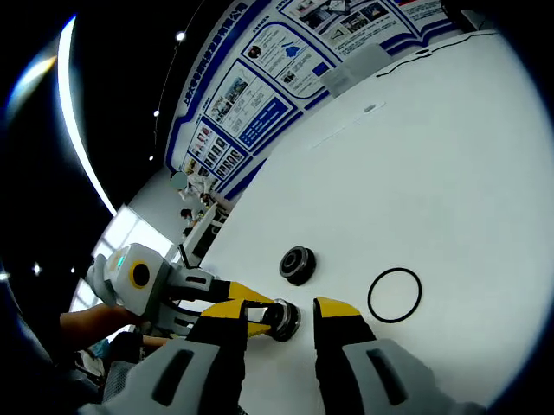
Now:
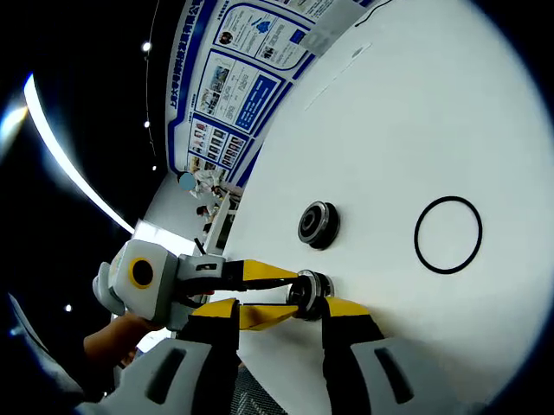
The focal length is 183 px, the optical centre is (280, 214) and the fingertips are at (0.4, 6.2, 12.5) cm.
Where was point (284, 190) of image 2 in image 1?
[272, 224]
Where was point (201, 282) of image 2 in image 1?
[189, 291]
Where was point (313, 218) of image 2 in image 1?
[294, 259]
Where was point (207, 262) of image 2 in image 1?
[197, 275]
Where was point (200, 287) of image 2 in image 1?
[187, 295]
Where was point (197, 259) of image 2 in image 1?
[188, 271]
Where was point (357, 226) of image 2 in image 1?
[328, 273]
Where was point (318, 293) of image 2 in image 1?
[288, 319]
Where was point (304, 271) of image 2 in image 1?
[279, 300]
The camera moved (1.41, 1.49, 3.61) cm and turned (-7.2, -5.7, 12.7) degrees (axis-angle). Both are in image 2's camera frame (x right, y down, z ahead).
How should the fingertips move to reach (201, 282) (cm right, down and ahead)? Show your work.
Same point in image 1: (189, 291)
Lens distortion: large, but it has little effect on this depth
With the camera's turn undone = (189, 291) rotated by (7.2, 5.7, -12.7) degrees = (229, 277)
Parallax in x = 229 - 201 = 28 px
Pixels from centre = 229 - 280 = -51 px
Depth = (focal length × move right - pixels from centre × move ahead) / parallax = (183 × 1.41 - (-51) × 3.61) / 28 = (258.03 - (-184.11)) / 28 = 442.14 / 28 = 15.8 cm
Right of the camera ≈ -7.7 cm
Down from the camera ≈ 6.6 cm
Offset = (right, down, depth) - fingertips = (-7.7, 6.6, 15.8) - (0.4, 6.2, 12.5) = (-8.1, 0.4, 3.3) cm
Between the fingers? no
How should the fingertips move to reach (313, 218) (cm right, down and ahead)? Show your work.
Same point in image 1: (294, 259)
Lens distortion: too large to triangulate
Depth ≈ 16.1 cm
Right of the camera = (x - centre x) × depth / focal length = (313 - 280) × 16.1 / 183 = 2.9 cm
Down from the camera = (y - centre y) × depth / focal length = (218 - 214) × 16.1 / 183 = 0.4 cm
Offset = (right, down, depth) - fingertips = (2.9, 0.4, 16.1) - (0.4, 6.2, 12.5) = (2.5, -5.8, 3.6) cm
Between the fingers? no
